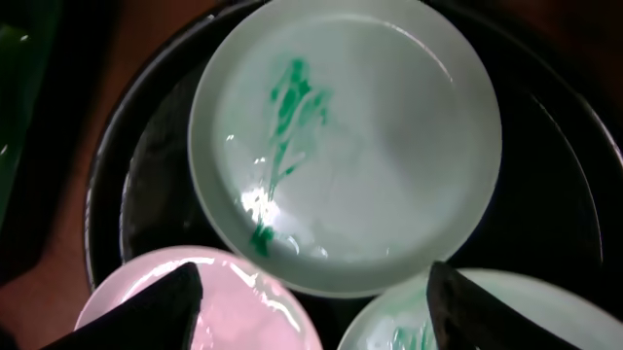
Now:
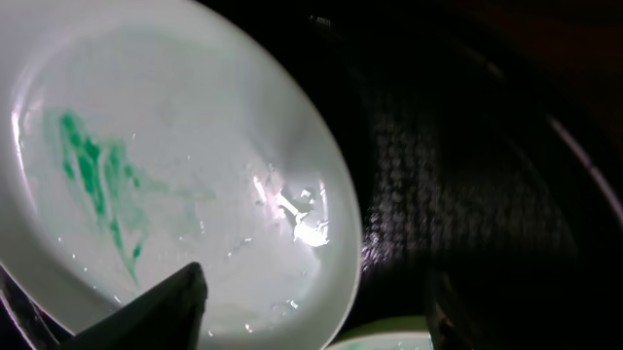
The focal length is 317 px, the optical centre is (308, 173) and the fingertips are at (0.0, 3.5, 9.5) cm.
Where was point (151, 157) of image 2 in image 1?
[347, 109]
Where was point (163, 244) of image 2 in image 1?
[317, 170]
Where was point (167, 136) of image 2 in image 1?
[369, 99]
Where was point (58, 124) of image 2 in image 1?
[289, 64]
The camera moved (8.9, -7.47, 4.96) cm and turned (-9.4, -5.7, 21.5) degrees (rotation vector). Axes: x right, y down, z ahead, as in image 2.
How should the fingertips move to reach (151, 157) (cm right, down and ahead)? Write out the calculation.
In image 1: (347, 109)
Lens distortion: small
Without the rotation = (347, 109) rotated by (9.4, 5.7, -21.5) degrees = (343, 36)
Shift in x = 343 - 151 = 192 px
Pixels from centre = 343 - 308 = 35 px
Depth = (focal length * move right - pixels from centre * move ahead) / shift = (317 * 8.9 - 35 * 4.96) / 192 = (2821.3 - 173.6) / 192 = 2647.7 / 192 = 13.8 cm
Right of the camera = (x - centre x) * depth / focal length = (151 - 308) * 13.8 / 317 = -6.8 cm
Down from the camera = (y - centre y) * depth / focal length = (157 - 173) * 13.8 / 317 = -0.7 cm
Offset = (right, down, depth) - fingertips = (-6.8, -0.7, 13.8) - (0.0, 3.5, 9.5) = (-6.8, -4.2, 4.3) cm
Between the fingers? no
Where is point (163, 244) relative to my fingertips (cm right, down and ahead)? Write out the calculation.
In image 1: (317, 170)
Lens distortion: small
Without the rotation = (317, 170) rotated by (9.4, 5.7, -21.5) degrees = (337, 109)
Shift in x = 337 - 163 = 174 px
Pixels from centre = 337 - 308 = 29 px
Depth = (focal length * move right - pixels from centre * move ahead) / shift = (317 * 8.9 - 29 * 4.96) / 174 = (2821.3 - 143.84) / 174 = 2677.46 / 174 = 15.4 cm
Right of the camera = (x - centre x) * depth / focal length = (163 - 308) * 15.4 / 317 = -7.0 cm
Down from the camera = (y - centre y) * depth / focal length = (244 - 173) * 15.4 / 317 = 3.4 cm
Offset = (right, down, depth) - fingertips = (-7.0, 3.4, 15.4) - (0.0, 3.5, 9.5) = (-7.0, -0.1, 5.9) cm
Between the fingers? no
